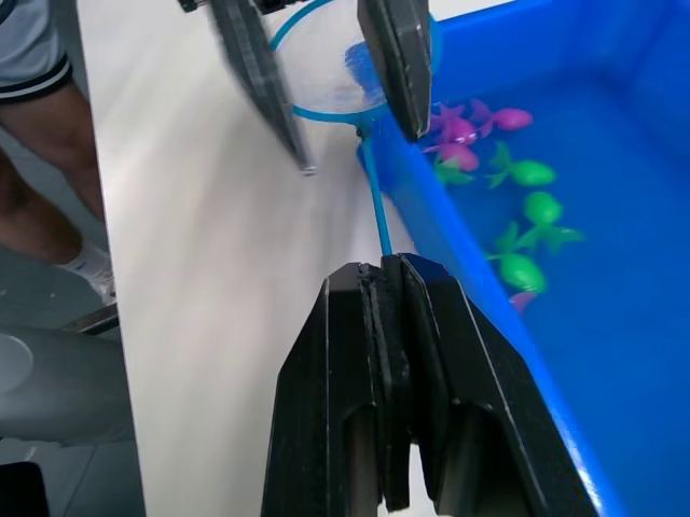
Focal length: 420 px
Input: closer one? the point at (487, 270) / the point at (182, 249)
Output: the point at (487, 270)
Input: depth from camera for the fish @ (516, 172)
[cm]
Output: roughly 23.5 centimetres
Input: Compute the depth of the point at (208, 376) in camera coordinates. [cm]
Output: roughly 22.1 centimetres
